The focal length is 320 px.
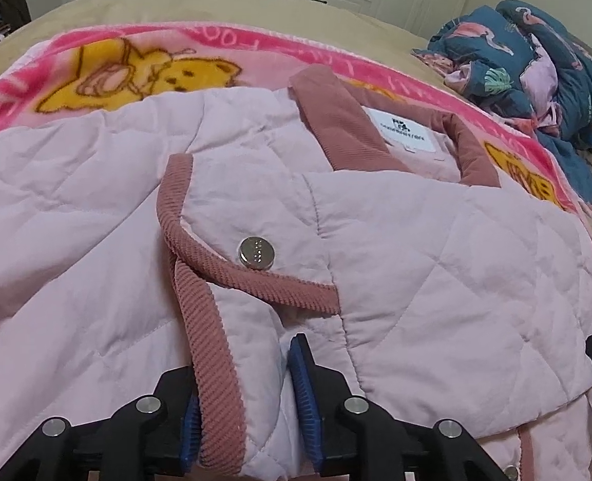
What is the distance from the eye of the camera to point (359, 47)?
67.0cm

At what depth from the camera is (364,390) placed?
10.2cm

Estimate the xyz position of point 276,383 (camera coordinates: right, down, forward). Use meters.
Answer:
(-0.005, 0.043, 0.089)

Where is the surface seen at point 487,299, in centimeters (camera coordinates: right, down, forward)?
(10.3, 2.8, 14.4)

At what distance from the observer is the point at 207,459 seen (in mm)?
67

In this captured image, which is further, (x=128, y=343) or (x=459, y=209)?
(x=459, y=209)

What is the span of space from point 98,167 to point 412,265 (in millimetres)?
176

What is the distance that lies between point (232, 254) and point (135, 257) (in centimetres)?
5.0

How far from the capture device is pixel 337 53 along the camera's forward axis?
0.47 metres

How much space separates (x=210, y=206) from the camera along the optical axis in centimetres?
12.6

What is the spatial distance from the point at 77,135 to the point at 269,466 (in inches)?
8.22

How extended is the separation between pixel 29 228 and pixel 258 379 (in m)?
0.13

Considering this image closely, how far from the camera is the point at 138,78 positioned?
28.3cm

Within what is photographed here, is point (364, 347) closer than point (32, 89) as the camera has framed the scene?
Yes

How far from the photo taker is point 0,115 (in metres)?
0.20

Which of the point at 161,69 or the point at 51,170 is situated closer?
the point at 51,170

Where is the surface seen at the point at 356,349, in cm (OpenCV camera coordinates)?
(2.4, 4.1, 11.3)

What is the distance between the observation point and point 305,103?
0.24 meters

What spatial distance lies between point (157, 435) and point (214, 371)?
2.5cm

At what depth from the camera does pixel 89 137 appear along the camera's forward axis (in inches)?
6.48

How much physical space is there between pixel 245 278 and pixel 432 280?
9.0 cm

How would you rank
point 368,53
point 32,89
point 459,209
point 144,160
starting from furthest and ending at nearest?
point 368,53
point 32,89
point 459,209
point 144,160

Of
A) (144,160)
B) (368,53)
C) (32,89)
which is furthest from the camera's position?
(368,53)
